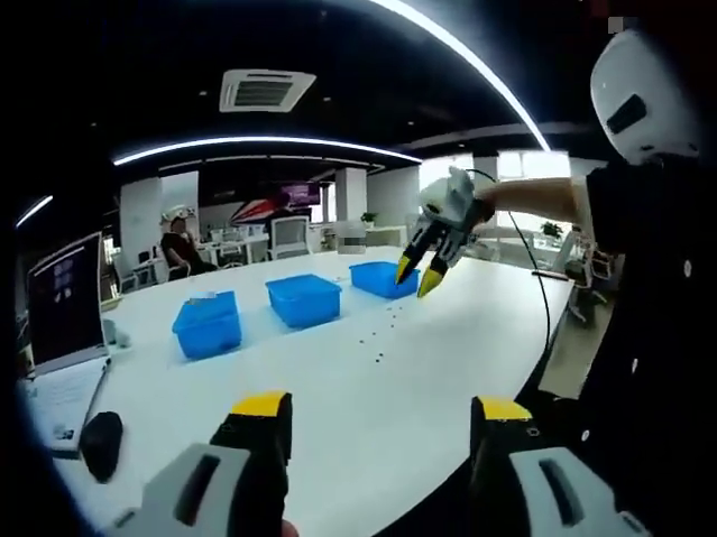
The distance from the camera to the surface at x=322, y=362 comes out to 296 mm.
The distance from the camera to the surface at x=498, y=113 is 2513 mm.
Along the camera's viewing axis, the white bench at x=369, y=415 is 201 mm out.
